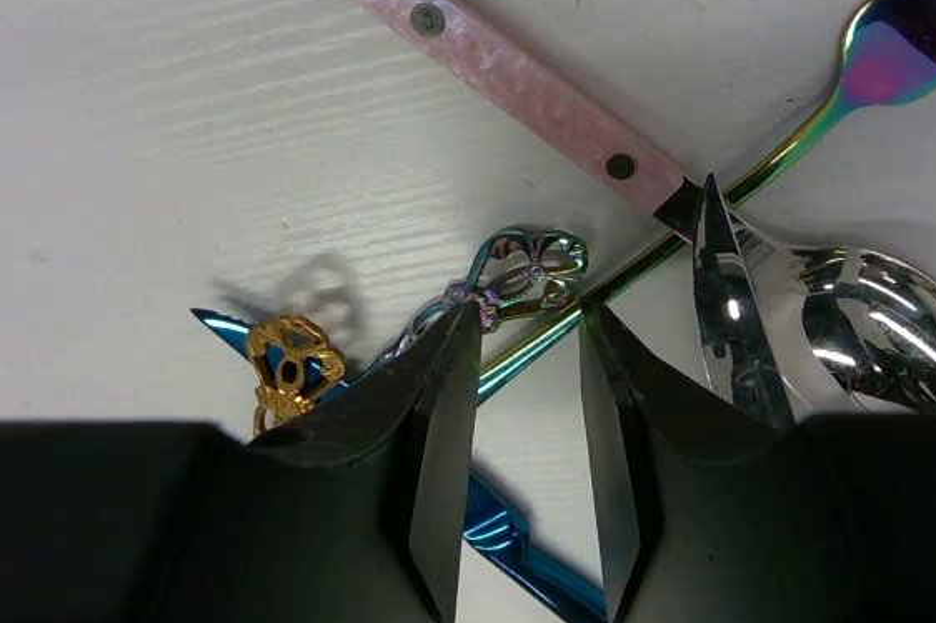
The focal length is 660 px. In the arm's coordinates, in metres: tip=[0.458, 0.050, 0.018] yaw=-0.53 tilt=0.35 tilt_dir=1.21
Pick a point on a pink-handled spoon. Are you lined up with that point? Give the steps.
Pink-handled spoon: at (433, 30)
Where the gripper would land: (530, 290)
Offset right in the image ≈ -0.018 m
Offset up in the image ≈ 0.062 m
Image right, in the arm's axes = (cos(yaw), sin(yaw)) = (cos(-0.53), sin(-0.53)) = (0.863, -0.506)
Image up, in the arm's axes = (-sin(yaw), cos(yaw)) = (0.506, 0.863)
Move = offset right * image right + offset up * image up = -0.018 * (0.863, -0.506) + 0.062 * (0.506, 0.863) = (0.016, 0.063) m
Target = tip + move = (0.458, 0.050) + (0.016, 0.063) = (0.474, 0.113) m
Distance to move = sqrt(0.016^2 + 0.063^2) = 0.065 m
Lined up (within 0.02 m)? 0.065 >= 0.02, so no
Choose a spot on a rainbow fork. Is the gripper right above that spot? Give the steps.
Rainbow fork: at (931, 12)
Where the gripper would land: (530, 290)
Offset right in the image ≈ 0.075 m
Offset up in the image ≈ 0.066 m
Image right, in the arm's axes = (cos(yaw), sin(yaw)) = (cos(-0.53), sin(-0.53)) = (0.863, -0.506)
Image up, in the arm's axes = (-sin(yaw), cos(yaw)) = (0.506, 0.863)
Move = offset right * image right + offset up * image up = 0.075 * (0.863, -0.506) + 0.066 * (0.506, 0.863) = (0.098, 0.019) m
Target = tip + move = (0.458, 0.050) + (0.098, 0.019) = (0.556, 0.069) m
Distance to move = sqrt(0.098^2 + 0.019^2) = 0.100 m
Lined up (within 0.02 m)? 0.100 >= 0.02, so no
